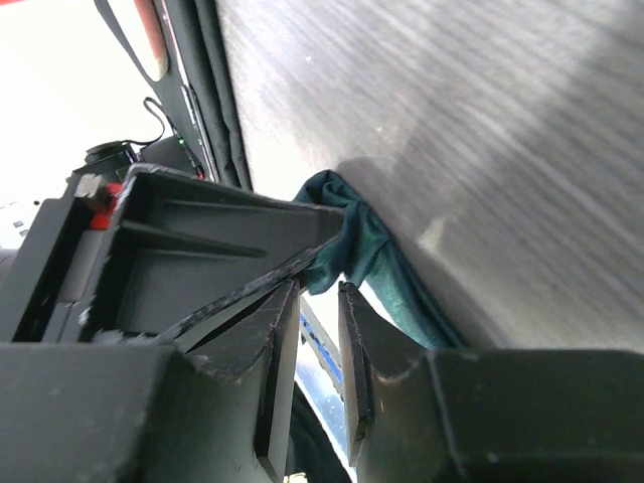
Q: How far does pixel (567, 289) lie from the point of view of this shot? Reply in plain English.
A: Pixel (567, 289) sits about 3.5 inches away.
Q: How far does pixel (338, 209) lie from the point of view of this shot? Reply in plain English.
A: The camera is 6.0 inches from pixel (338, 209).
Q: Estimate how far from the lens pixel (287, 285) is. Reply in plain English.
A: I'd say 5.3 inches.
